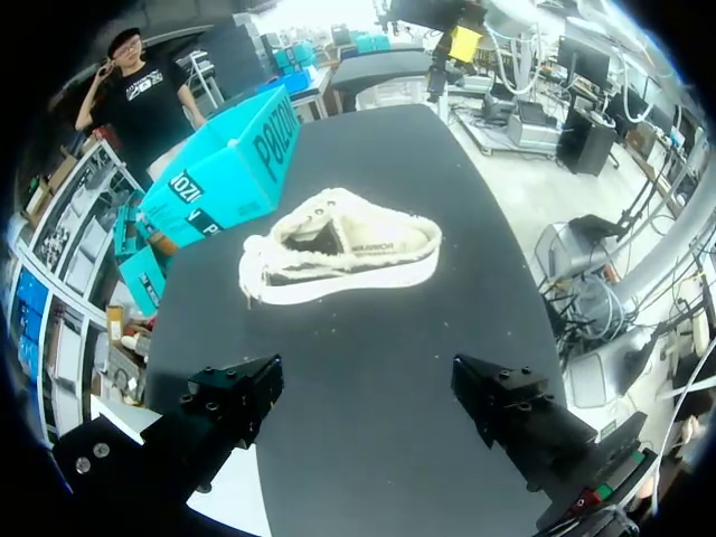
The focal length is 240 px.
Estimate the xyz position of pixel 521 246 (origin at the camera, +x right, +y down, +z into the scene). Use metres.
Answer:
(0.827, -0.146, 1.030)

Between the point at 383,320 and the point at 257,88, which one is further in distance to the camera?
the point at 257,88

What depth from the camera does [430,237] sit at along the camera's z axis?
0.26 metres

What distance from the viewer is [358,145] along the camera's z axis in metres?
0.47

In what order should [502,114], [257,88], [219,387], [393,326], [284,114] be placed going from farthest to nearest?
[502,114] > [257,88] > [284,114] > [393,326] > [219,387]

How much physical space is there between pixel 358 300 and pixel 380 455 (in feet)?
0.61

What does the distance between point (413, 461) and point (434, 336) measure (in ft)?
0.47

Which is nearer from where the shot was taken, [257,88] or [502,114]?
[257,88]

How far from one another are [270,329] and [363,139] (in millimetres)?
448

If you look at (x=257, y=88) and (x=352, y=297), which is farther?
(x=257, y=88)

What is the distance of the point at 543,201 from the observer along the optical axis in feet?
3.77

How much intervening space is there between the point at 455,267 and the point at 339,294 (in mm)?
152

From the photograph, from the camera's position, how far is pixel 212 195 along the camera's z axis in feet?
1.08

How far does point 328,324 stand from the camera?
28.0 centimetres

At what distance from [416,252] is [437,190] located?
173mm

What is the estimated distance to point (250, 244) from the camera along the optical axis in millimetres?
271

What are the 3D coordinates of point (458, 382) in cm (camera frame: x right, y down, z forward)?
(4.5, 5.1, 9.7)

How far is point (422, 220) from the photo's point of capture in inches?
10.52

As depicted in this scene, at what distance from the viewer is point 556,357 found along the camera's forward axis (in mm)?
201

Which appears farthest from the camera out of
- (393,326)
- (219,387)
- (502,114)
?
(502,114)

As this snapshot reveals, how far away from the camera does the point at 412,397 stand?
0.726 ft

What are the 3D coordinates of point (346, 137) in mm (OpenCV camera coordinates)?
(-41, -333, 503)

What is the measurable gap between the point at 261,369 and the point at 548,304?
109.1cm
